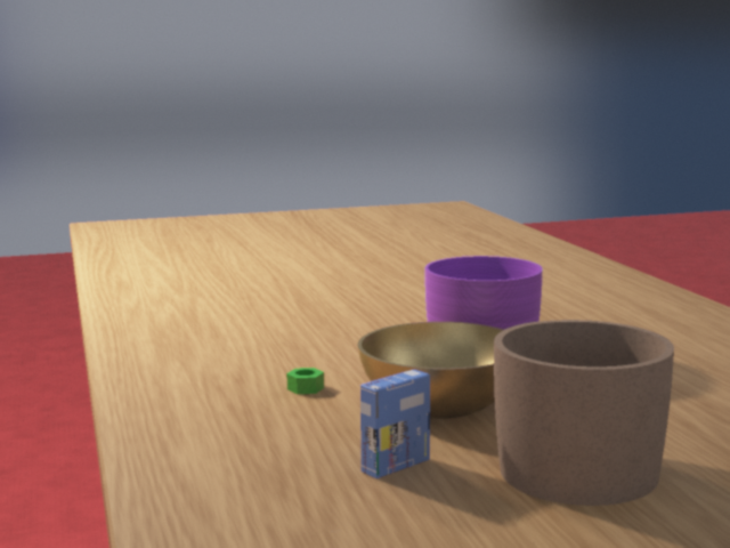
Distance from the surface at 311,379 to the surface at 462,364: 11.9 cm
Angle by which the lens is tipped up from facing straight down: 77°
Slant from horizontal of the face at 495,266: 90°
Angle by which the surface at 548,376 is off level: 90°
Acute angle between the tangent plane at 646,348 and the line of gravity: 1°
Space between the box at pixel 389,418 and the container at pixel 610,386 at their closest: 4.2 cm
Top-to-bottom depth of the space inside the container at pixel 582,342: 8.0 cm
